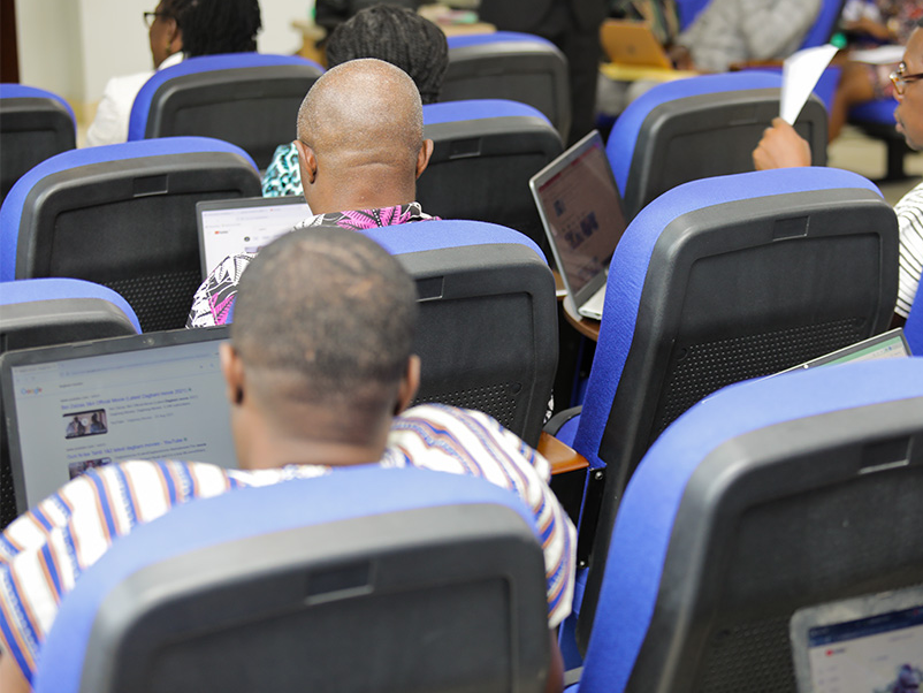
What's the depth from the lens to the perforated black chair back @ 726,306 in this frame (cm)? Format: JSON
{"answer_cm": 245.3}
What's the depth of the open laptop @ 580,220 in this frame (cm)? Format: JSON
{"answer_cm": 293.3}
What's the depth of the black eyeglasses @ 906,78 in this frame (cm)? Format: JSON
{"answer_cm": 312.0}
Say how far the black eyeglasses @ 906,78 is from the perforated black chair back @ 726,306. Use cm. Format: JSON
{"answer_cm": 84.9}
